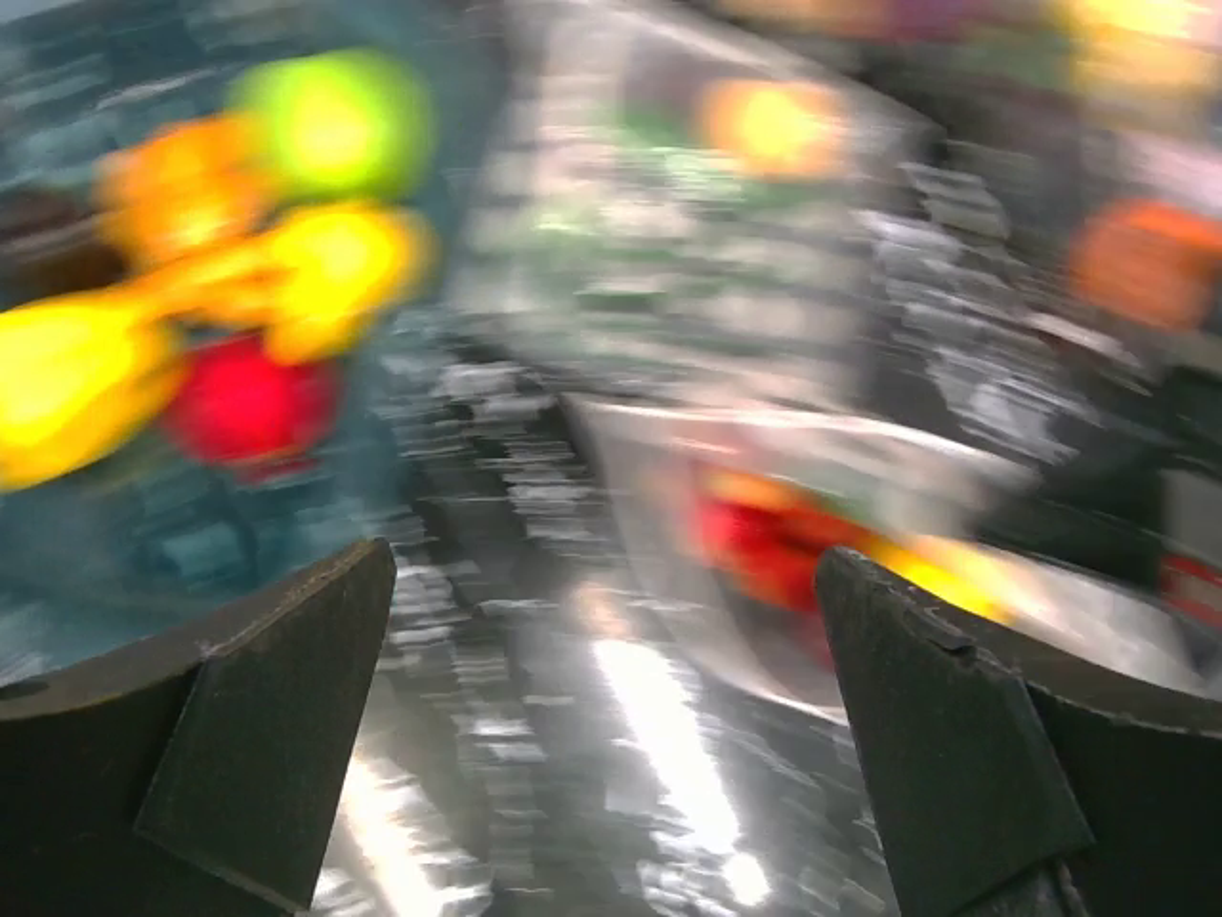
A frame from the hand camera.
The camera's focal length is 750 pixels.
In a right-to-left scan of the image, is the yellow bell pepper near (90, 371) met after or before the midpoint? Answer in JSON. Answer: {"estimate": "after"}
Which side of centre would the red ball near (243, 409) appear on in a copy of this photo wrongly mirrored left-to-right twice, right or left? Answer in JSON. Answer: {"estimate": "left"}
